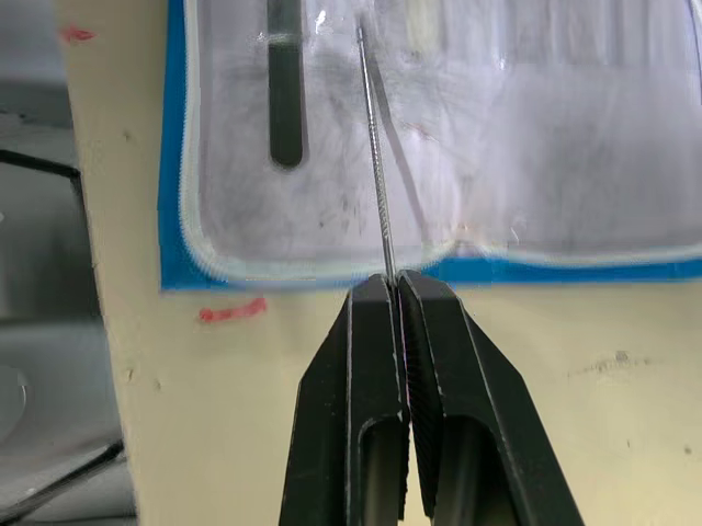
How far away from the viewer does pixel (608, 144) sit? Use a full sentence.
Looking through the camera, pixel (608, 144) is about 14 centimetres away.
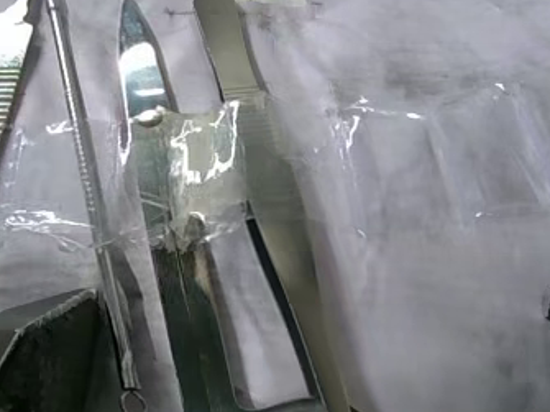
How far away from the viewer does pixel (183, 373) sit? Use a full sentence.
Looking through the camera, pixel (183, 373) is about 9 centimetres away.
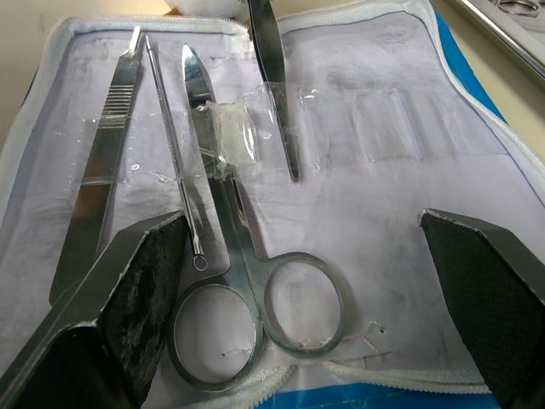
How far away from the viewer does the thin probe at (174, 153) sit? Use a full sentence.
Looking through the camera, the thin probe at (174, 153) is about 11 centimetres away.
